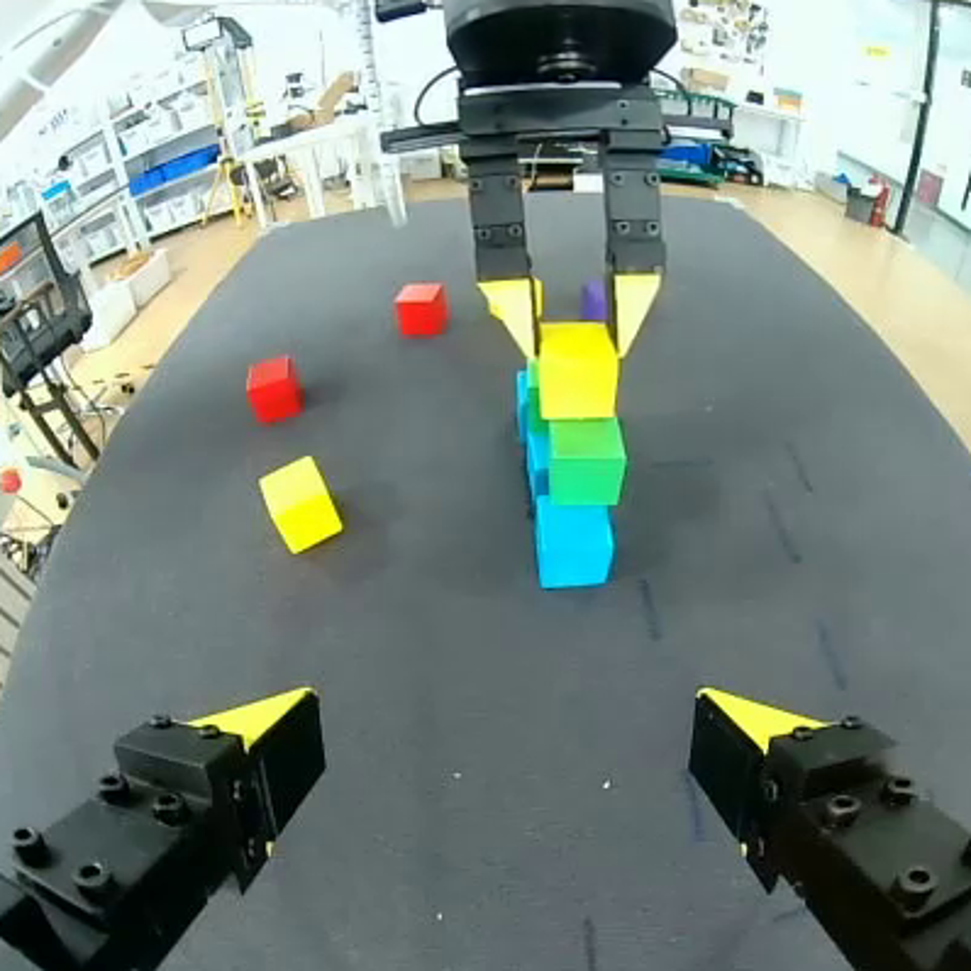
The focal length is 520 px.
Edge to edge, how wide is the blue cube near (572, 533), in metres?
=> 0.031 metres
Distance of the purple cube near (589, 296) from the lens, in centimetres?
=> 35.6 centimetres
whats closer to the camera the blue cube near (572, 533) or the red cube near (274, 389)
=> The blue cube
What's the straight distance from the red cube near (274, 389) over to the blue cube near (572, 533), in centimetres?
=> 21.7 centimetres
